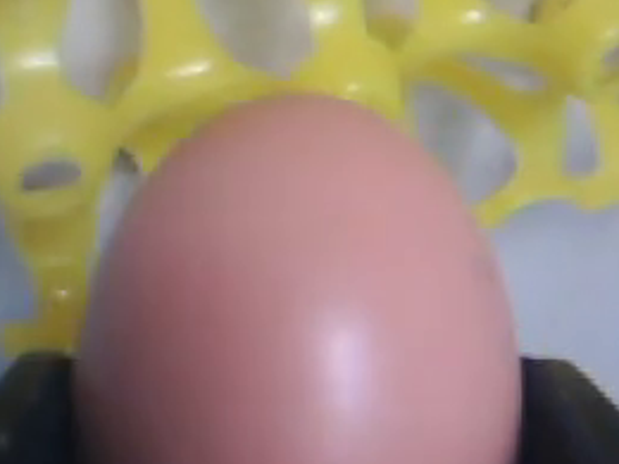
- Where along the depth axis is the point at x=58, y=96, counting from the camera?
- 16.9 cm.
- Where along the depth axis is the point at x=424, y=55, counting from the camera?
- 19.5 cm.
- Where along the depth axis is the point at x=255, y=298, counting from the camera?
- 9.9 cm.
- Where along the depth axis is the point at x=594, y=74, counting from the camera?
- 19.5 cm.
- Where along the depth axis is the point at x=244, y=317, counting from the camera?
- 9.9 cm.
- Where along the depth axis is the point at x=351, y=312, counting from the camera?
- 9.9 cm.
